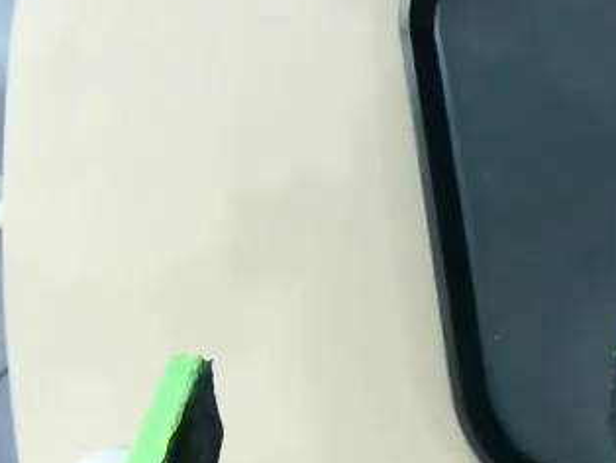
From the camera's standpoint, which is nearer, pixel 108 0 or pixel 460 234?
pixel 460 234

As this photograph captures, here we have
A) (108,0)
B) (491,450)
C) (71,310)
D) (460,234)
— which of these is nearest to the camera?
(491,450)

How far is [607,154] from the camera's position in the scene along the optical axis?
270 mm

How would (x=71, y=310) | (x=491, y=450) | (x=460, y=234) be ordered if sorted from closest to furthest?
(x=491, y=450)
(x=460, y=234)
(x=71, y=310)

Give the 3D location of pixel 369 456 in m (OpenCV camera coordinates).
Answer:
(0.023, 0.091, 0.278)

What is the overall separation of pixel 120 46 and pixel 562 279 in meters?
0.23

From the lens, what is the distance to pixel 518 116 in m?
0.28

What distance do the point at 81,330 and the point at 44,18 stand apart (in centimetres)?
16.7

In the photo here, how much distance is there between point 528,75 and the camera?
11.16 inches

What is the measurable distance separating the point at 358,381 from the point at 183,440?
0.17 meters

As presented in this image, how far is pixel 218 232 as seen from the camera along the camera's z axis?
12.15 inches

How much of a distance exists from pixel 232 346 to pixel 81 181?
4.31 inches

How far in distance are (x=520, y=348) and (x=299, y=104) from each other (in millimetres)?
140

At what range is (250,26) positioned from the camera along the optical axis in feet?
1.06

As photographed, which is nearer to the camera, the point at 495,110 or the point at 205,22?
the point at 495,110

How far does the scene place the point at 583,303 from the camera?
0.865 feet

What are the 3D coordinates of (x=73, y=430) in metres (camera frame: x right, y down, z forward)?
(-0.110, 0.093, 0.312)

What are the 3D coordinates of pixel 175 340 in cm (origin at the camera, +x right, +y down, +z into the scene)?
(-5.8, 4.8, 30.6)

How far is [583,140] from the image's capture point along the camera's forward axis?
273 mm

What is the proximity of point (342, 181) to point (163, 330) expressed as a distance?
0.10 meters

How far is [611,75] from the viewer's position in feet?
0.90

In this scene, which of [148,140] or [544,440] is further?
[148,140]

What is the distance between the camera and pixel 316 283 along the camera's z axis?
29.4 centimetres
